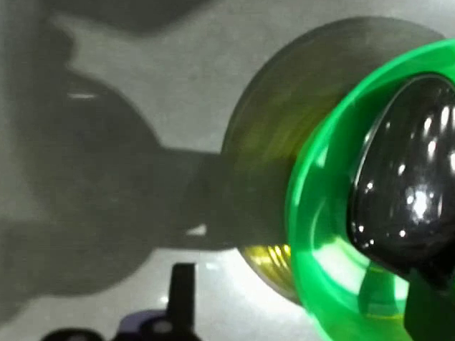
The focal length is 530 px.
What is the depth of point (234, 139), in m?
0.206
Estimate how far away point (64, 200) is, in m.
0.202
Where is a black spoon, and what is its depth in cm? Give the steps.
Pixel: (415, 201)
Endpoints: (398, 274), (450, 81)
Size in pixels = √((450 − 398)² + (274 − 81)²) = 200 px
Physical size ≈ 6.5 cm
Distance from the camera = focal length × physical size / size in pixels = 530 × 6.5 / 200 = 17.2 cm
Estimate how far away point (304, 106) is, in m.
0.206
